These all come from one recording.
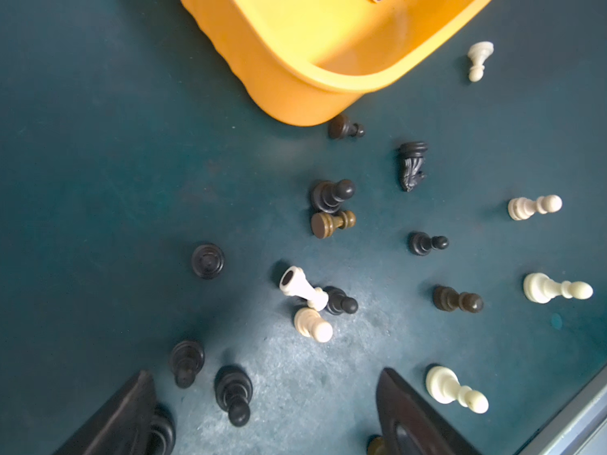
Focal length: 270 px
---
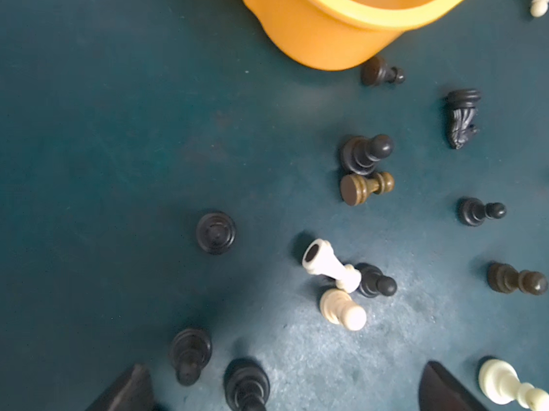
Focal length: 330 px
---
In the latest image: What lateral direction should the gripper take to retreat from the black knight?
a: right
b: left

b

